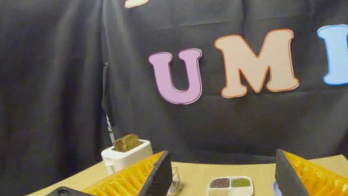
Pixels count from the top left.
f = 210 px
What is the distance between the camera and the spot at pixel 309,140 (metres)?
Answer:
Roughly 0.781 m
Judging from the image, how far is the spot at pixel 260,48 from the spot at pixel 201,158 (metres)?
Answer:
Roughly 0.722 m
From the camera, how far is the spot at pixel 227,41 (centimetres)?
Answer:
Roughly 90.6 cm
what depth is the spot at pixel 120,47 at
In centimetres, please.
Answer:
Roughly 123.8 cm
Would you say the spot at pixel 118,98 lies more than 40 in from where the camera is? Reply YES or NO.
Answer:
YES
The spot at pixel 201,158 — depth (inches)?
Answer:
Roughly 43.0 in
